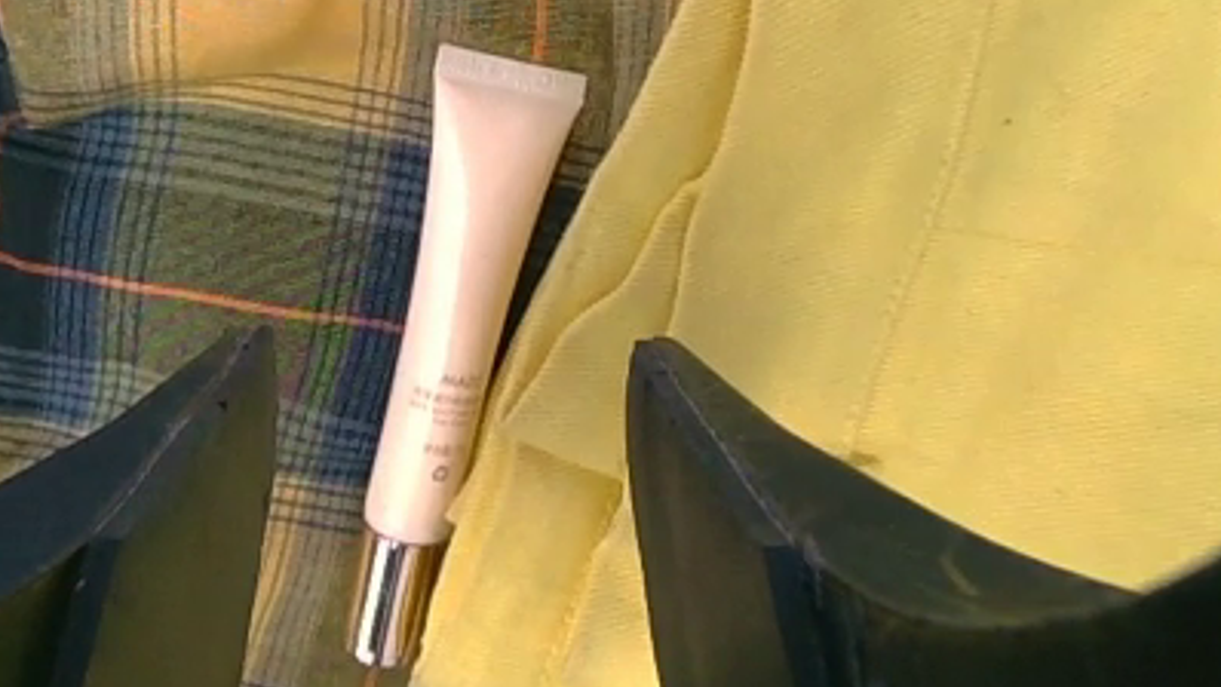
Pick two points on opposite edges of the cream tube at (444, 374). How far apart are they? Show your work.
Real span ≈ 12.5 cm
Edge pixels: (381, 665), (513, 63)
Span in the image = √((513 - 381)² + (665 - 63)²) = 616 px
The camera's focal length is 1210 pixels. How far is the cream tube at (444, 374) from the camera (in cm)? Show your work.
Depth = focal length · real span / span in the image = 1210 · 12.5 / 616 = 24.6 cm
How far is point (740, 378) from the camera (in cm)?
21.3
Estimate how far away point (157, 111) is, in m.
0.240
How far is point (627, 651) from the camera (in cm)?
21.9
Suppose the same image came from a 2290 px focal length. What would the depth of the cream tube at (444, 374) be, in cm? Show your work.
Depth = focal length · real span / span in the image = 2290 · 12.5 / 616 = 46.5 cm
